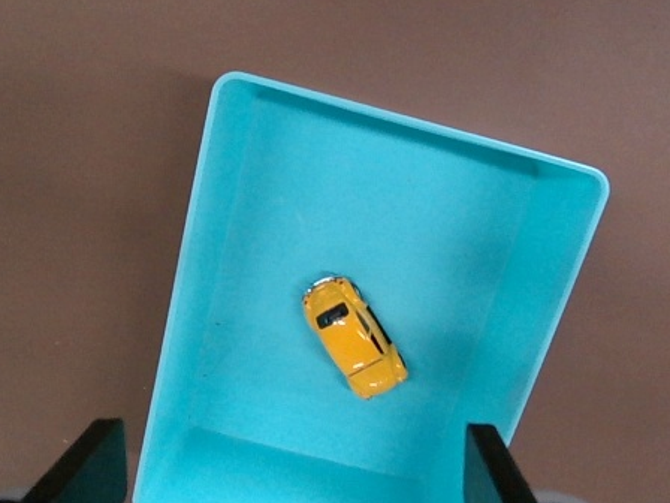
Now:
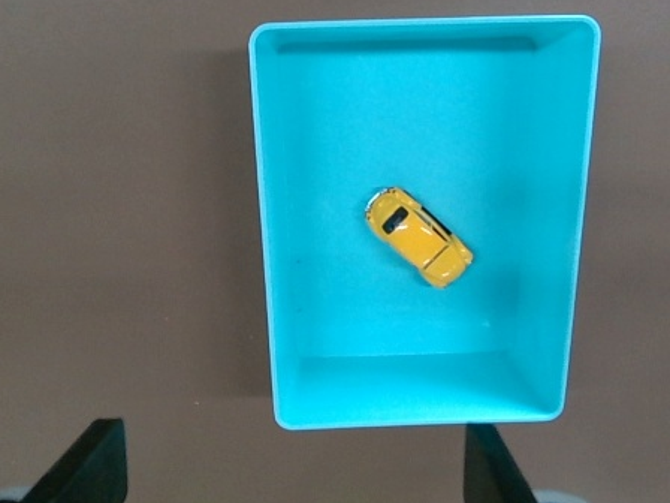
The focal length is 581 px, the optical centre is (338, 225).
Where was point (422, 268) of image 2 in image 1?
[349, 373]
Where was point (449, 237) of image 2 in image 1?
[387, 348]
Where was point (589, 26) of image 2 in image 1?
[599, 181]
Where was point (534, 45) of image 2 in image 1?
[537, 172]
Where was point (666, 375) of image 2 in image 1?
out of view
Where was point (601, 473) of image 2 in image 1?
out of view
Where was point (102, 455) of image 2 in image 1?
on the gripper
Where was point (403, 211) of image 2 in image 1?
[343, 308]
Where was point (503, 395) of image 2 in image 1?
out of view
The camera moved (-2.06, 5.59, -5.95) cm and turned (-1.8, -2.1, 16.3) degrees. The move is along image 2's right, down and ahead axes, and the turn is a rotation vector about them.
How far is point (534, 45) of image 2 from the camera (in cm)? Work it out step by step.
In image 1: (537, 172)
Lens distortion: small
With the camera's turn undone = (537, 172) rotated by (1.8, 2.1, -16.3) degrees = (536, 95)
Shift in y = 95 - 45 = 50 px
Pixels from centre = 95 - 225 = -130 px
Depth = (focal length * move down - pixels from centre * move ahead) / shift = (581 * 5.59 - (-130) * (-5.95)) / 50 = (3247.79 - 773.5) / 50 = 2474.29 / 50 = 49.5 cm
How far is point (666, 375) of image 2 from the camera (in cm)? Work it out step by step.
In image 1: out of view, so can't triangulate
Estimated depth ≈ 58.2 cm
